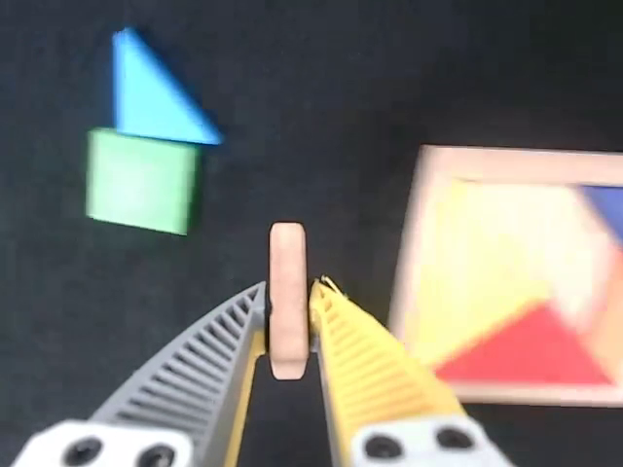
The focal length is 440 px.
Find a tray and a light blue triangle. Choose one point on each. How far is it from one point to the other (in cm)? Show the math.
Tray: pixel (414, 243), depth ~ 18.3 cm
Light blue triangle: pixel (156, 92), depth ~ 15.7 cm
Offset across the image ~ 11.2 cm
Depth offset = 18.3 - 15.7 = 2.6 cm
Total distance = sqrt(offset across the image**2 + depth offset**2) = sqrt(11.2**2 + 2.6**2) = 11.5 cm
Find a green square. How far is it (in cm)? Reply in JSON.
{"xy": [143, 180], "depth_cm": 16.8}
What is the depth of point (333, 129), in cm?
16.9
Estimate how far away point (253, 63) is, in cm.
15.9
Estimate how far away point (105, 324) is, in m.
0.205
